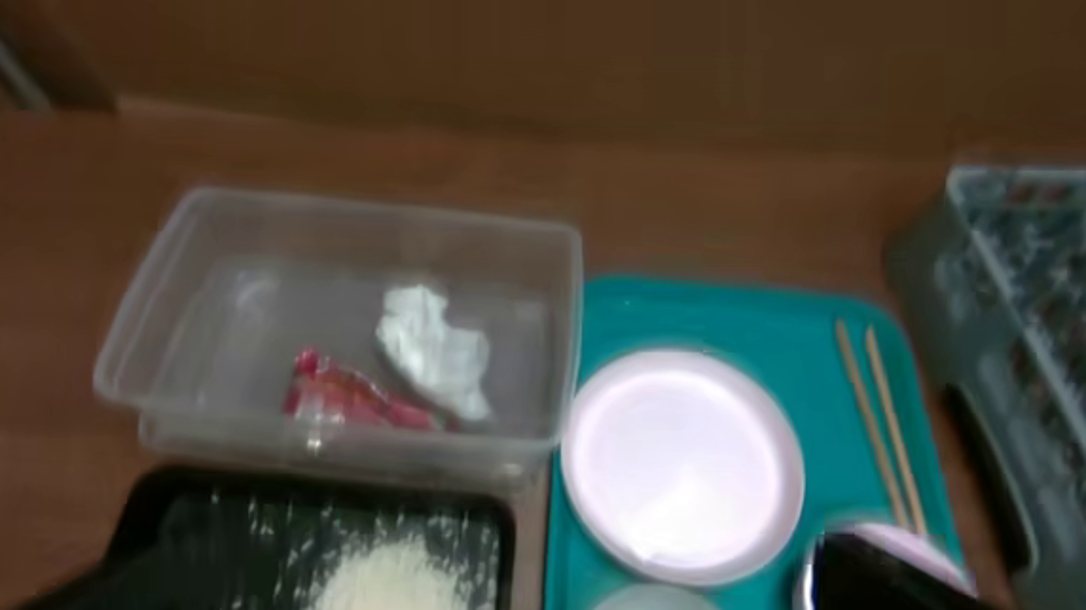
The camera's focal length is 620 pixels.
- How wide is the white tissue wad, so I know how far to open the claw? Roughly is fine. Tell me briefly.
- Something like 2 inches.
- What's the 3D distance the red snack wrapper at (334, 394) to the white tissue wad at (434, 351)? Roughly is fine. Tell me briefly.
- approx 3 inches
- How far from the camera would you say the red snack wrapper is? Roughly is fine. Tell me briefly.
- Roughly 18 inches.
